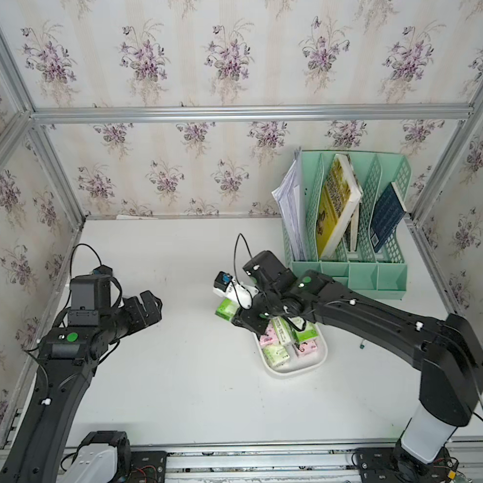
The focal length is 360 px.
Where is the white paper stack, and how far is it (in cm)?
(288, 193), 87.9 cm
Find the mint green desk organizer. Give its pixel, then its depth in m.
(357, 259), 1.116 m
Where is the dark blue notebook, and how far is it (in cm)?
(389, 211), 106.1 cm
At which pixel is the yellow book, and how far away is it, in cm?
(341, 193), 96.1 cm
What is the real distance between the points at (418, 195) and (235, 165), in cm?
63.7
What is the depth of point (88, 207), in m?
1.235
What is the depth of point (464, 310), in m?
1.049
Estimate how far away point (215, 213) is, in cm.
126.3
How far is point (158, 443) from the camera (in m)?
0.786
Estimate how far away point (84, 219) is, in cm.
124.3
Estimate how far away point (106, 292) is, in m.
0.608
